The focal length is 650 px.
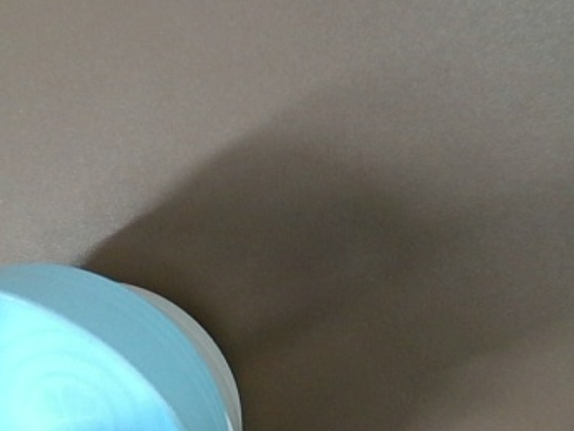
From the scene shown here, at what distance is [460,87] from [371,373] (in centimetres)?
9.9

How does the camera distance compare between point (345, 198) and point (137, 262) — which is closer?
point (345, 198)

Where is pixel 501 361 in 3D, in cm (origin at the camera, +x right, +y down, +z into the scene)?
(7.1, 4.9, 21.3)

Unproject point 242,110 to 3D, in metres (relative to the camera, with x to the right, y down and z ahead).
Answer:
(-0.015, -0.035, 0.217)

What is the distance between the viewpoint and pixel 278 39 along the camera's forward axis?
210 millimetres

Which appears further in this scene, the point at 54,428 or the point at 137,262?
the point at 137,262

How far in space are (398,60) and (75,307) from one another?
12.5 centimetres

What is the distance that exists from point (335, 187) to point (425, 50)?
0.165 ft

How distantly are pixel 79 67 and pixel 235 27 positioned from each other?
0.06 metres

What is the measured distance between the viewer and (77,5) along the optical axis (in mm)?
223

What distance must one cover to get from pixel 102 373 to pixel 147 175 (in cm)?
7.9

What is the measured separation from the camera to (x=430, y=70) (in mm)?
202

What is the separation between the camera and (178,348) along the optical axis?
15.3 cm

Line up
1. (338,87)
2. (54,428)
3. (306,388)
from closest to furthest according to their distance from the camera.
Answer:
(54,428) → (338,87) → (306,388)

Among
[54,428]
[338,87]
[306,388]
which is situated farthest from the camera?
[306,388]

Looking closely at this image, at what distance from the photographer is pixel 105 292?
0.489 ft

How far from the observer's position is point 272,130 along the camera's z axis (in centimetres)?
21.6

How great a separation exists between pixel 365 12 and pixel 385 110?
3.0 cm

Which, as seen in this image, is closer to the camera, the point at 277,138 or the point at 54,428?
the point at 54,428

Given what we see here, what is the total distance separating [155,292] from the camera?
0.23m

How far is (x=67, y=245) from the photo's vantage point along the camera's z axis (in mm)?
240

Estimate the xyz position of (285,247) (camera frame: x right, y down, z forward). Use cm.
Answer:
(-0.1, 1.1, 22.2)

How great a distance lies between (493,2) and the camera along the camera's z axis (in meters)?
0.20
